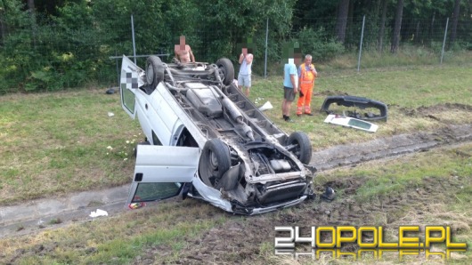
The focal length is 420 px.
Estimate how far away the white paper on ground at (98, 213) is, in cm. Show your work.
Edges: (88, 215), (108, 213)
Physical size ≈ 26.1 cm
Size in pixels = √((108 - 88)² + (215 - 213)²) = 20 px
Depth = focal length × physical size / size in pixels = 420 × 26.1 / 20 = 548.1 cm
